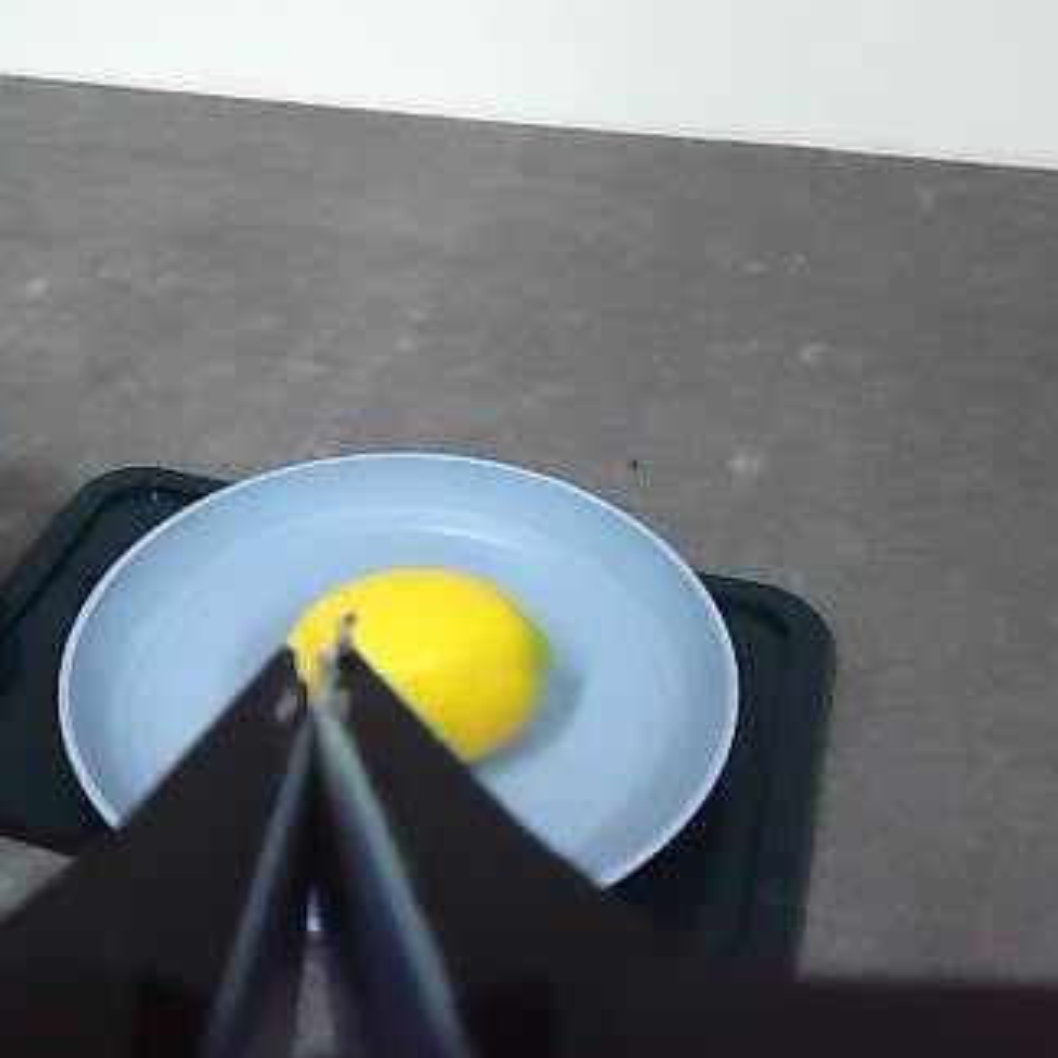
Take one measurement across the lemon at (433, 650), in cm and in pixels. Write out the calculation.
True size ~ 6.5 cm
Edge pixels: (325, 597), (533, 699)
Apparent size = sqrt((533 - 325)**2 + (699 - 597)**2) = 232 px
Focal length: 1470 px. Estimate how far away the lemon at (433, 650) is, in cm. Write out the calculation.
Distance = focal length * true size / apparent size = 1470 * 6.5 / 232 = 41.2 cm
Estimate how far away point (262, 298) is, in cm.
66.4
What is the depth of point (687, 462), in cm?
55.3
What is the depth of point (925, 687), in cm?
45.6
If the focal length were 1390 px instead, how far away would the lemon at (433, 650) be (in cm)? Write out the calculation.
Distance = focal length * true size / apparent size = 1390 * 6.5 / 232 = 38.9 cm
